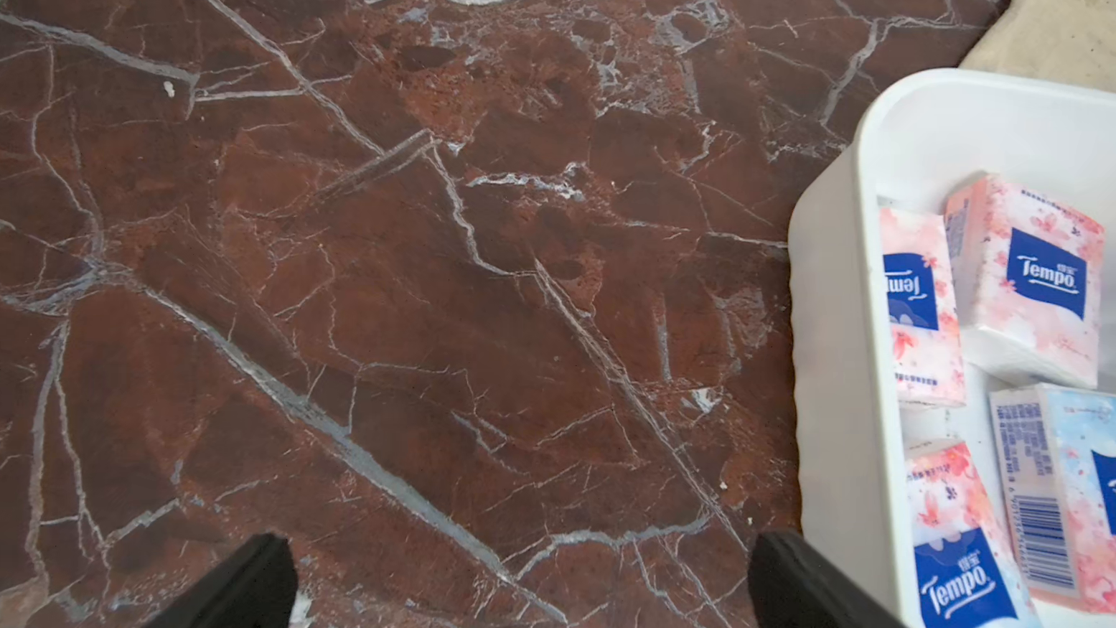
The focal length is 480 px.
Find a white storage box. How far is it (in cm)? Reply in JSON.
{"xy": [1013, 132], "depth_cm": 19.9}
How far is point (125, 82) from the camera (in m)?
0.228
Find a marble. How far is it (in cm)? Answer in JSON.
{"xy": [310, 240], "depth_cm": 21.4}
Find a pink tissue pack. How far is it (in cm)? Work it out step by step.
Position in the image: (1023, 245)
Edge pixels: (1016, 383), (1026, 189)
Apparent size = √((1026 - 1016)² + (383 - 189)²) = 194 px
Real size ≈ 7.8 cm
Depth = focal length · real size / apparent size = 480 · 7.8 / 194 = 19.3 cm
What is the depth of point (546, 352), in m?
0.208
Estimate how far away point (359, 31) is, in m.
0.247
